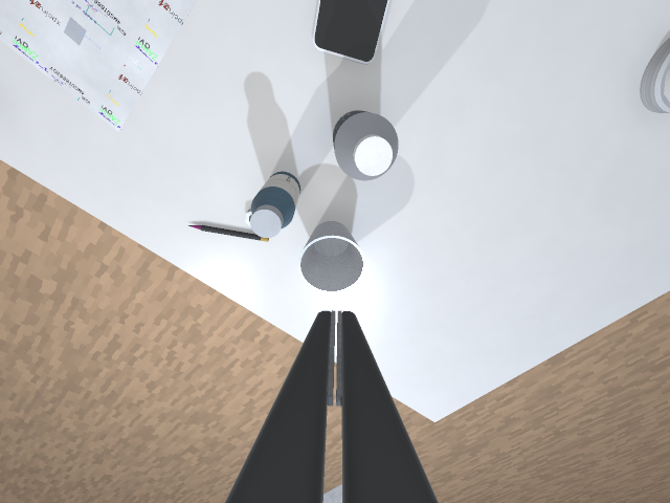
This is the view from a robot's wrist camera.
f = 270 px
Estimate the distance from the camera to the bottle at (369, 148). Give it in centimetres. Roughly is fine.

around 21 cm

Estimate depth: the pen at (229, 233). Give it in centimetres. Roughly is fine.

around 40 cm

Which of the surface at (612, 152) or the surface at (124, 331) is the shorter distance from the camera?

the surface at (612, 152)

Estimate the distance that separates the pen at (229, 233) and the bottle at (369, 148). Give it in centimetres. Roughly is fine.

around 26 cm

Camera-to-cup at (331, 259) range, in centimetres? Roughly is fine.

around 42 cm

